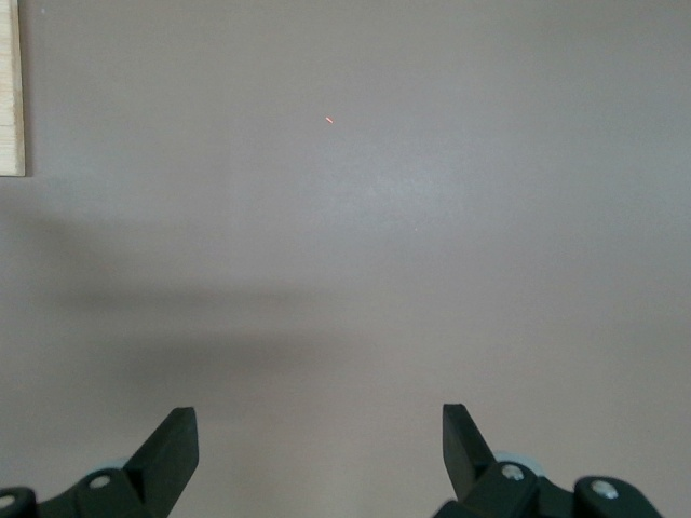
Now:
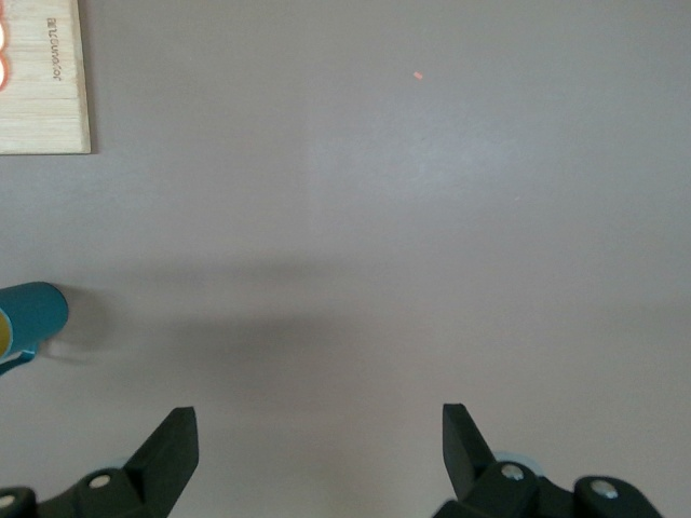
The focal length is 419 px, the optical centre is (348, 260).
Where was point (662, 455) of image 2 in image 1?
[547, 461]
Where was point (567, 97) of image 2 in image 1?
[457, 144]
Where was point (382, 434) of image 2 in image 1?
[296, 444]
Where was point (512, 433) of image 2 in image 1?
[415, 442]
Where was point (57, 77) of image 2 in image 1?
out of view
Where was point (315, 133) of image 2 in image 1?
[237, 166]
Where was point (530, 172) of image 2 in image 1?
[427, 206]
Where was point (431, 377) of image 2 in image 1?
[341, 390]
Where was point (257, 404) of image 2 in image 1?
hidden
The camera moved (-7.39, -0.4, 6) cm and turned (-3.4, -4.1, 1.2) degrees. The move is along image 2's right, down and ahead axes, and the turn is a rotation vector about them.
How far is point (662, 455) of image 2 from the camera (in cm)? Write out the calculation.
In image 1: (547, 461)
Lens distortion: small
Corrected for the turn = (547, 461) rotated by (3.4, 4.1, -1.2) degrees = (583, 434)
Disparity in x = 583 - 662 = -79 px
Pixels from centre = 583 - 348 = 235 px
Depth = (focal length · move right - pixels from centre · move ahead) / disparity = (419 · (-7.39) - 235 · 6) / (-79) = (-3096.41 - 1410) / (-79) = -4506.41 / (-79) = 57.0 cm
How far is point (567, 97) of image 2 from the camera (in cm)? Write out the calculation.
In image 1: (457, 144)
Lens distortion: small
Corrected for the turn = (457, 144) rotated by (3.4, 4.1, -1.2) degrees = (489, 111)
Disparity in x = 489 - 567 = -78 px
Pixels from centre = 489 - 348 = 141 px
Depth = (focal length · move right - pixels from centre · move ahead) / disparity = (419 · (-7.39) - 141 · 6) / (-78) = (-3096.41 - 846) / (-78) = -3942.41 / (-78) = 50.5 cm
